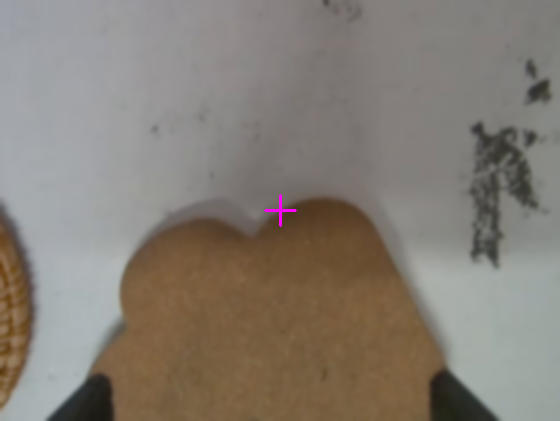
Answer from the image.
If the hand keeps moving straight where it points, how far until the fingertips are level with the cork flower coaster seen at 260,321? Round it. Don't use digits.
Four centimetres
